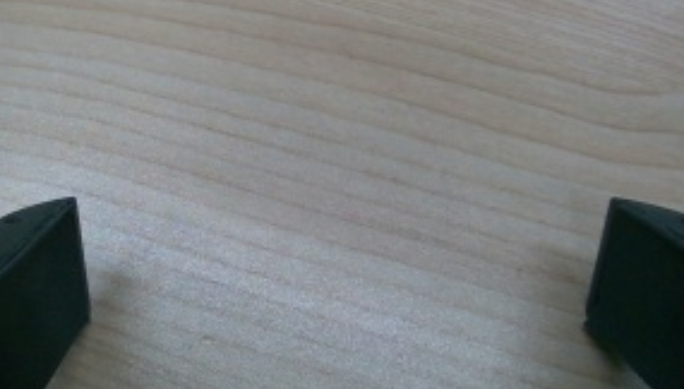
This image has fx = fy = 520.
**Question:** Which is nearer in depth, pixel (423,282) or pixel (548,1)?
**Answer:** I'd say pixel (423,282).

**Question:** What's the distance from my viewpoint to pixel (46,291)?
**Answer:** Maybe 65 millimeters.

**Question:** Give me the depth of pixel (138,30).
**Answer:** About 120 millimeters from the camera.

